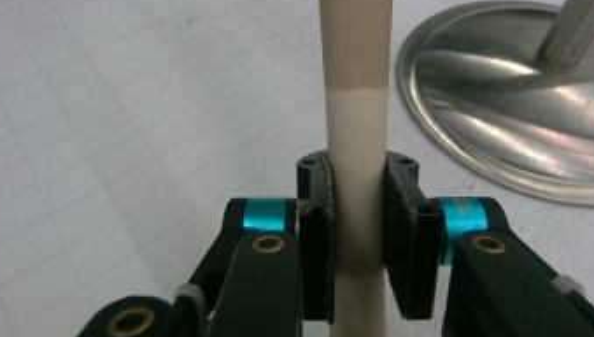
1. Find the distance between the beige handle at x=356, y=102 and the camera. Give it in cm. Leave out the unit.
7.7
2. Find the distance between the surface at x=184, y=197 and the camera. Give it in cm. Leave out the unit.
16.1
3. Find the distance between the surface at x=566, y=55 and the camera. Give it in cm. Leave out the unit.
17.0
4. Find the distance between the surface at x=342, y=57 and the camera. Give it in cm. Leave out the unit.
7.6
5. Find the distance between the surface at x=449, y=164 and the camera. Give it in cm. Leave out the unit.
16.4
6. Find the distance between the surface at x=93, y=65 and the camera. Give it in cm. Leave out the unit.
21.8
